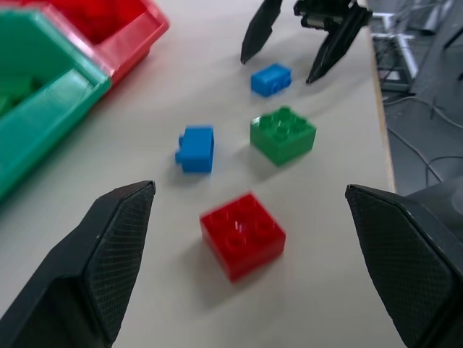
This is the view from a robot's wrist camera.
**Question:** Moving sideways, through which edge could the green bin @ (39, 126) leave the frame only after the longer trip: right or left?
**Answer:** Right.

**Question:** Scanning this photo from top to bottom, which of the red block @ (243, 235) or the small blue block @ (273, 79) do you reach last?
**Answer:** The red block.

**Question:** Would it be incorrect to say the small blue block @ (273, 79) sits farther from the lens than the red block @ (243, 235)?
**Answer:** No.

